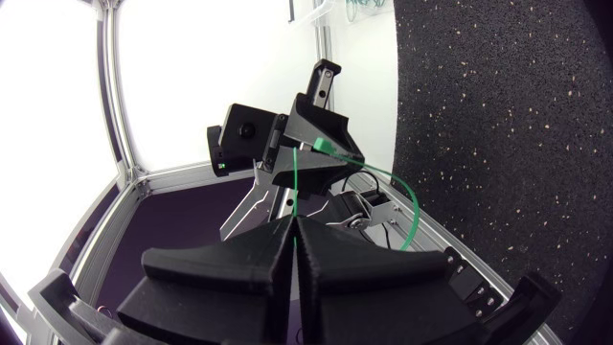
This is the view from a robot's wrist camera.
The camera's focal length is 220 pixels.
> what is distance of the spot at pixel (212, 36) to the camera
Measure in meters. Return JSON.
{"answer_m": 0.587}
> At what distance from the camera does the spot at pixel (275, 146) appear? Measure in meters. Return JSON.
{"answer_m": 0.188}
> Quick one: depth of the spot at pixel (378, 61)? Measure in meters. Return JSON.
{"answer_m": 0.455}
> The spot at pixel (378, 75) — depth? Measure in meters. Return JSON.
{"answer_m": 0.469}
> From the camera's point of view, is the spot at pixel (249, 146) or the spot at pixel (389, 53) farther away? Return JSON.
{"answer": "spot at pixel (389, 53)"}
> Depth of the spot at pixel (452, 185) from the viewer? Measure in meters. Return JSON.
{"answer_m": 0.308}
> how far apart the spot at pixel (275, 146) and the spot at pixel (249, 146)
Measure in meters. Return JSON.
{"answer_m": 0.027}
